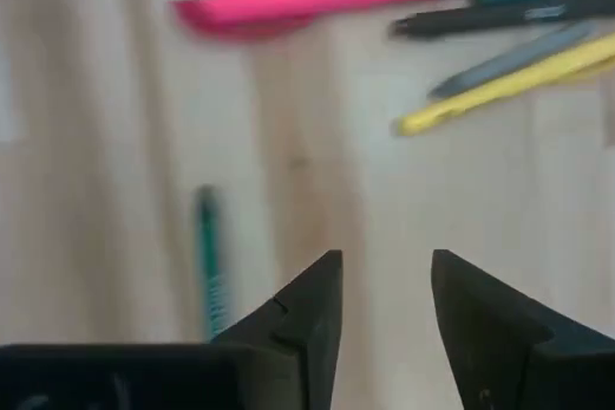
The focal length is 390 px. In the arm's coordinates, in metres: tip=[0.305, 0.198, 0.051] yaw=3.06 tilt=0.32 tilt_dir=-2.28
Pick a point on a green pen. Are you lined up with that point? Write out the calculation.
Green pen: pixel (210, 262)
Going straight down, the gripper lands at: (348, 226)
Offset right in the picture ≈ -0.059 m
Offset up in the picture ≈ -0.014 m
Picture right, in the arm's axes = (cos(yaw), sin(yaw)) = (cos(3.06), sin(3.06)) = (-0.997, 0.082)
Picture up, in the arm's axes = (-sin(yaw), cos(yaw)) = (-0.082, -0.997)
Move = offset right × picture right + offset up × picture up = -0.059 × (-0.997, 0.082) + (-0.014) × (-0.082, -0.997) = (0.060, 0.009) m
Goal = tip + move = (0.305, 0.198) + (0.060, 0.009) = (0.365, 0.207) m
Distance to move = √(0.060² + 0.009²) = 0.061 m
Lined up (within 0.02 m)? 0.061 ≥ 0.02, so no
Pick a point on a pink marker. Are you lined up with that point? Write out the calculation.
Pink marker: pixel (316, 4)
Going straight down, the gripper lands at: (348, 226)
Offset right in the picture ≈ -0.014 m
Offset up in the picture ≈ 0.093 m
Picture right, in the arm's axes = (cos(yaw), sin(yaw)) = (cos(3.06), sin(3.06)) = (-0.997, 0.082)
Picture up, in the arm's axes = (-sin(yaw), cos(yaw)) = (-0.082, -0.997)
Move = offset right × picture right + offset up × picture up = -0.014 × (-0.997, 0.082) + 0.093 × (-0.082, -0.997) = (0.006, -0.094) m
Goal = tip + move = (0.305, 0.198) + (0.006, -0.094) = (0.311, 0.104) m
Distance to move = √(0.006² + (-0.094)²) = 0.094 m
Lined up (within 0.02 m)? 0.094 ≥ 0.02, so no
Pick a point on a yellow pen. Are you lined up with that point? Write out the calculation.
Yellow pen: pixel (523, 76)
Going straight down, the gripper lands at: (348, 226)
Offset right in the picture ≈ 0.083 m
Offset up in the picture ≈ 0.069 m
Picture right, in the arm's axes = (cos(yaw), sin(yaw)) = (cos(3.06), sin(3.06)) = (-0.997, 0.082)
Picture up, in the arm's axes = (-sin(yaw), cos(yaw)) = (-0.082, -0.997)
Move = offset right × picture right + offset up × picture up = 0.083 × (-0.997, 0.082) + 0.069 × (-0.082, -0.997) = (-0.088, -0.062) m
Goal = tip + move = (0.305, 0.198) + (-0.088, -0.062) = (0.217, 0.136) m
Distance to move = √((-0.088)² + (-0.062)²) = 0.108 m
Lined up (within 0.02 m)? 0.108 ≥ 0.02, so no
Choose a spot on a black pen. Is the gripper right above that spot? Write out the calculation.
Black pen: pixel (529, 13)
Going straight down, the gripper lands at: (348, 226)
Offset right in the picture ≈ 0.087 m
Offset up in the picture ≈ 0.099 m
Picture right, in the arm's axes = (cos(yaw), sin(yaw)) = (cos(3.06), sin(3.06)) = (-0.997, 0.082)
Picture up, in the arm's axes = (-sin(yaw), cos(yaw)) = (-0.082, -0.997)
Move = offset right × picture right + offset up × picture up = 0.087 × (-0.997, 0.082) + 0.099 × (-0.082, -0.997) = (-0.095, -0.092) m
Goal = tip + move = (0.305, 0.198) + (-0.095, -0.092) = (0.210, 0.106) m
Distance to move = √((-0.095)² + (-0.092)²) = 0.132 m
Lined up (within 0.02 m)? 0.132 ≥ 0.02, so no
